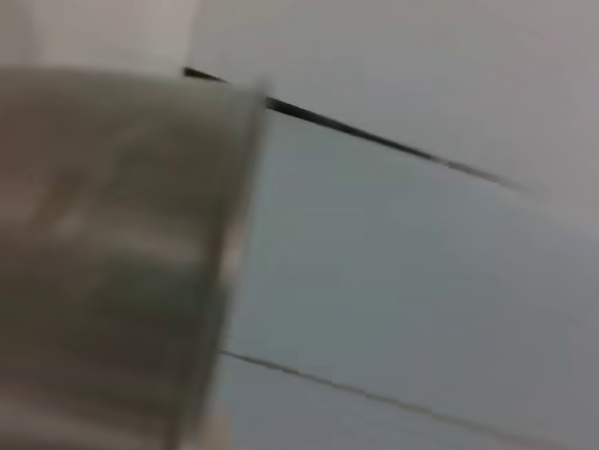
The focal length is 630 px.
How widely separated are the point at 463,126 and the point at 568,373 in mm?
333

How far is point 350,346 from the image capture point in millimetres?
572

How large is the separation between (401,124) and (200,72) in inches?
10.42

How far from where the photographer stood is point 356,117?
32.11 inches

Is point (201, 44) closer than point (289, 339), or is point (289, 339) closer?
point (289, 339)

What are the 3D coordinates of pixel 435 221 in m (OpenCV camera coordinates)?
(0.162, -0.004, 0.746)

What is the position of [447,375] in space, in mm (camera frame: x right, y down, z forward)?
(136, 138, 576)

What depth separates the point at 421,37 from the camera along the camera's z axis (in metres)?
0.734

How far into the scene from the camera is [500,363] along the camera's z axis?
60.5cm

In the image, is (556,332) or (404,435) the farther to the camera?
(556,332)

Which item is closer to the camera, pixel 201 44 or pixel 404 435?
pixel 404 435

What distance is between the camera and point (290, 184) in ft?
2.396

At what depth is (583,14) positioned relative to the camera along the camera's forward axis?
27.24 inches

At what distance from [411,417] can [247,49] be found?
0.476 m

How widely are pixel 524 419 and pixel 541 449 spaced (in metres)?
0.029

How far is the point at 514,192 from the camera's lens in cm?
83.8

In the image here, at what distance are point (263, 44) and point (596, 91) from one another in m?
0.399

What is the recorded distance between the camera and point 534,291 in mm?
697

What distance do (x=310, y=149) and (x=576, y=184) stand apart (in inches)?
14.03

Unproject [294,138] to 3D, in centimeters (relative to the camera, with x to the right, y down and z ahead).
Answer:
(-0.7, -11.0, 80.5)

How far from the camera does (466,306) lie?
0.652 metres
